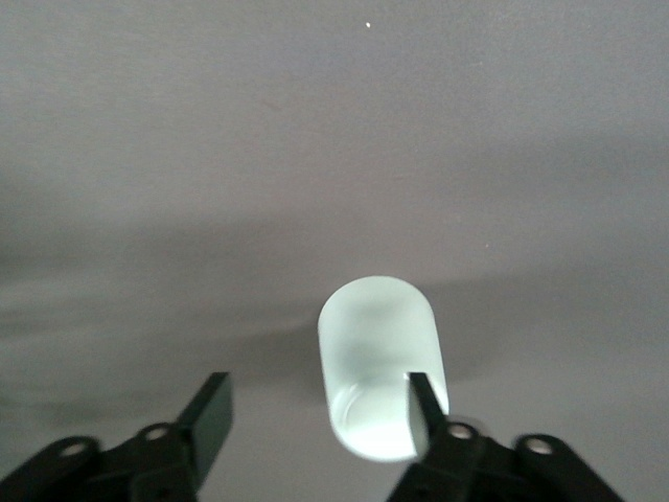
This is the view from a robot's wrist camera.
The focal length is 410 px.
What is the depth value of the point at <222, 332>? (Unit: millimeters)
270 mm
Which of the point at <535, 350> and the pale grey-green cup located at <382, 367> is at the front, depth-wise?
the pale grey-green cup located at <382, 367>
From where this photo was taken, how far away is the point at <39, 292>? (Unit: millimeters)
257 mm
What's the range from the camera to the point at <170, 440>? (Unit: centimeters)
10.8 cm
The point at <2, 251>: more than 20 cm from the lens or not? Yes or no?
yes
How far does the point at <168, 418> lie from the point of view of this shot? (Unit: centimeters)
29.3 cm
